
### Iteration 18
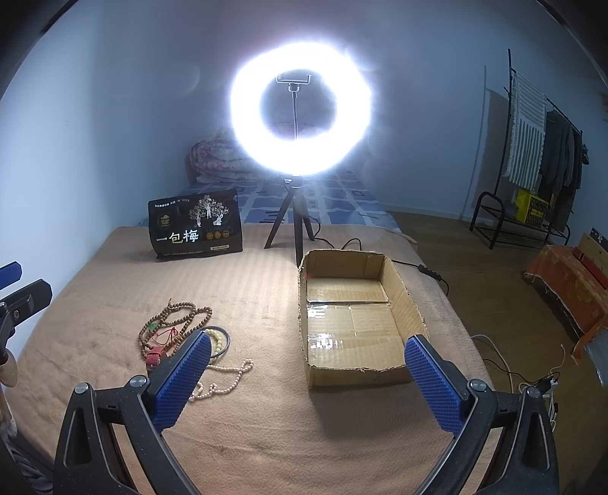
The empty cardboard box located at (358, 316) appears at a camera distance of 39.5 centimetres.
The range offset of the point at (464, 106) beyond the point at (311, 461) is 108.1 centimetres.
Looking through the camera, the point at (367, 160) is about 164.3 centimetres away.

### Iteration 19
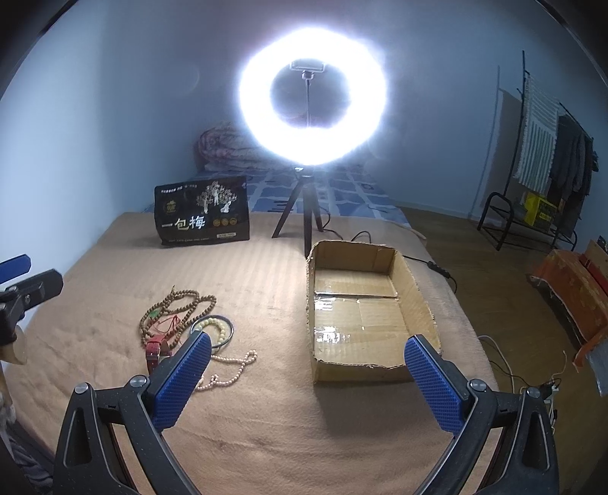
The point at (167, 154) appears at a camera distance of 86.3 centimetres.
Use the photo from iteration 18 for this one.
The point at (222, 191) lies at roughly 51.1 centimetres from the camera.
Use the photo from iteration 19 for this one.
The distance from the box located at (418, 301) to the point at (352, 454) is 24.8 centimetres.

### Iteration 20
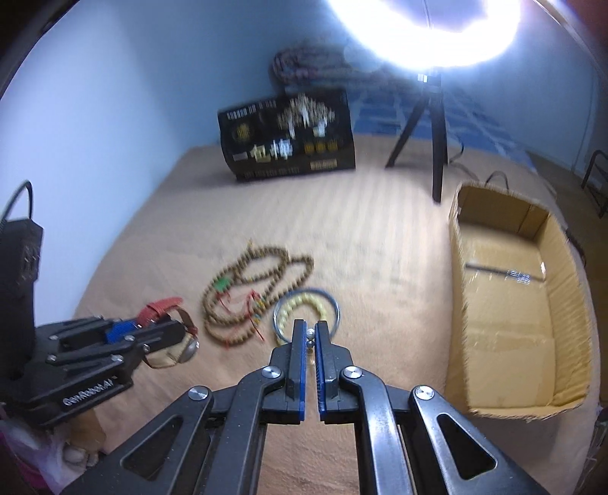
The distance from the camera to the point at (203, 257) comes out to 33.1 centimetres.
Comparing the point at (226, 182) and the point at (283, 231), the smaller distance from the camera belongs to the point at (283, 231).
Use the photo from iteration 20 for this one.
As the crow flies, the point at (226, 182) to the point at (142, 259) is 23.3 centimetres.
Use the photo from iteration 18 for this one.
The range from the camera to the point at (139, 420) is 4.4 centimetres.

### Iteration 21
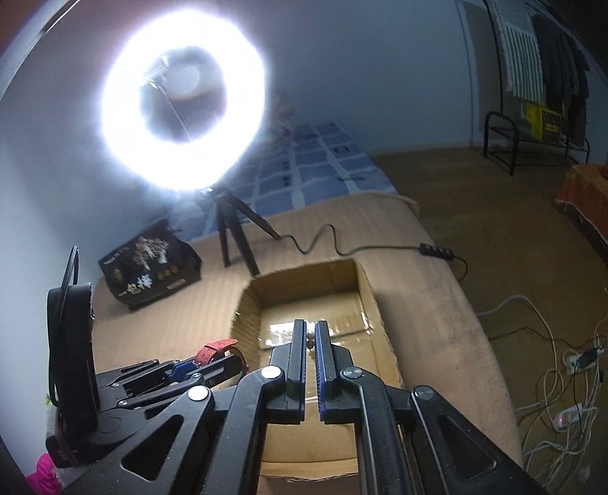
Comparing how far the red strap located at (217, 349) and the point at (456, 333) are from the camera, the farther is the point at (456, 333).
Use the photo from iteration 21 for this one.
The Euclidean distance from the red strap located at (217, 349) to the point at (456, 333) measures 29.6 centimetres.
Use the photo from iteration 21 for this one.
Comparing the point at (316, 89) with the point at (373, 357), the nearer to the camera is the point at (373, 357).
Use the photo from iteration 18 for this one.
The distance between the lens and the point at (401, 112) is 140.6 centimetres.
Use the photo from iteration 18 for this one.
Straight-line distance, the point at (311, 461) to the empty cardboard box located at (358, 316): 25.3 centimetres.
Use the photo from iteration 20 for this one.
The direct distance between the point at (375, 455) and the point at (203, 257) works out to 34.2 centimetres.
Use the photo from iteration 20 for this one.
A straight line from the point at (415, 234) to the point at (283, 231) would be 18.4 centimetres long.
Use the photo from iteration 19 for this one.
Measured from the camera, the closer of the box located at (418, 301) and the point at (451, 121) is the box located at (418, 301).
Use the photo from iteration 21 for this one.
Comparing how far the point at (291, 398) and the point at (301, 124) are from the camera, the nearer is the point at (291, 398).
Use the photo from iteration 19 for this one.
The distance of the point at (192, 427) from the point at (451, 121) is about 218.0 centimetres.
